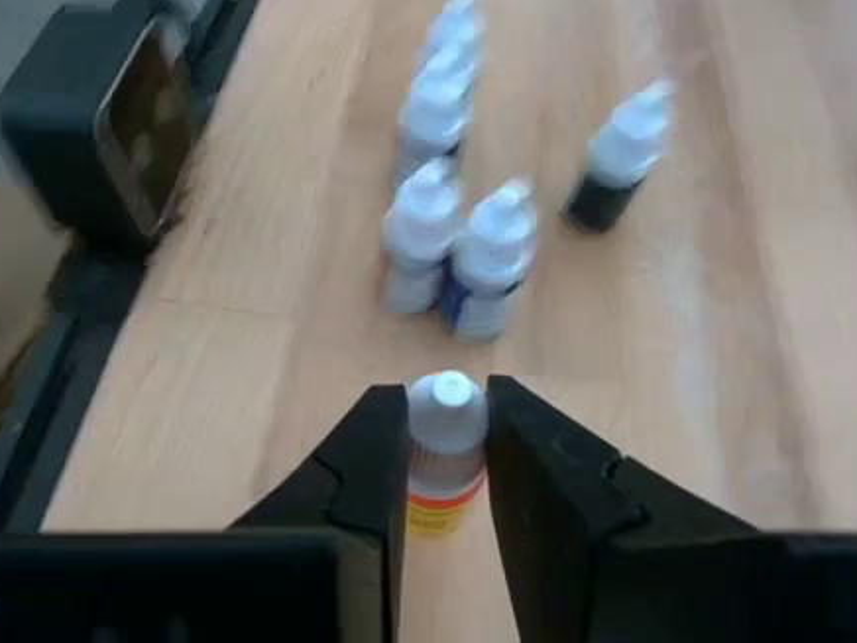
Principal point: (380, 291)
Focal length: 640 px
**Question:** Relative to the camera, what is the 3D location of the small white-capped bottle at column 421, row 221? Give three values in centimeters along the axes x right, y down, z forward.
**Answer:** 0.9, -1.7, 14.9

